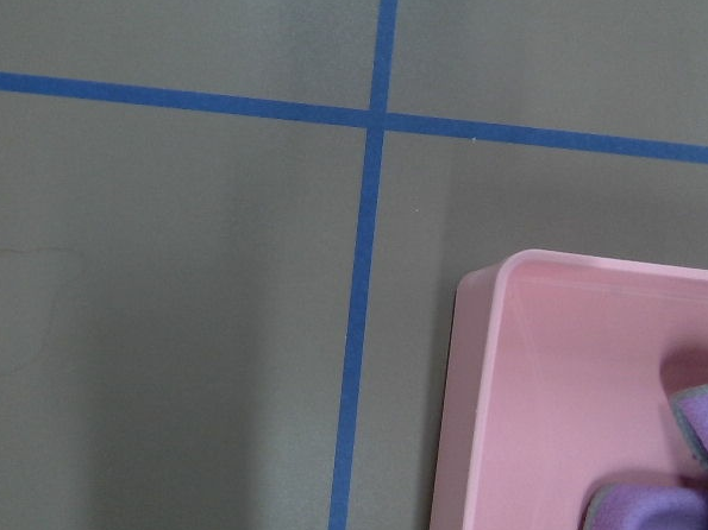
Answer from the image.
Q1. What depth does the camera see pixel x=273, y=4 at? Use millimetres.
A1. 308 millimetres.

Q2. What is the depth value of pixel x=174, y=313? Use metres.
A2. 0.308 metres.

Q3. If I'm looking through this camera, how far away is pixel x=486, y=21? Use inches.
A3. 12.3 inches.

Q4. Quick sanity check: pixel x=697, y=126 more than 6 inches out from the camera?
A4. Yes.

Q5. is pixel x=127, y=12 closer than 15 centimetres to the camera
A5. No.

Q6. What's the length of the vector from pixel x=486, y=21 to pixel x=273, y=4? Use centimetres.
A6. 12.1 centimetres.

